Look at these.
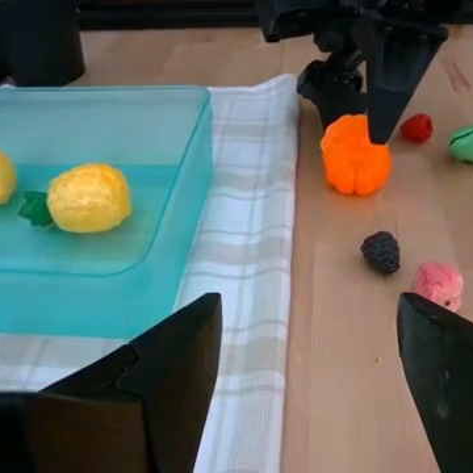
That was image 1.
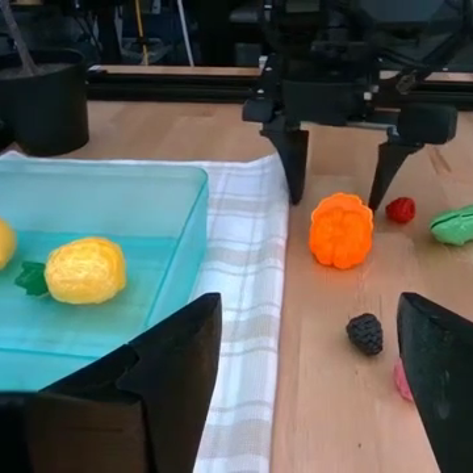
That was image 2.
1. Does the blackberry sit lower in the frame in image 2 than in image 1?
yes
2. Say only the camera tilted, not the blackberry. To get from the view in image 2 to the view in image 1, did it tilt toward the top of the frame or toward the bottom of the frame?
toward the bottom of the frame
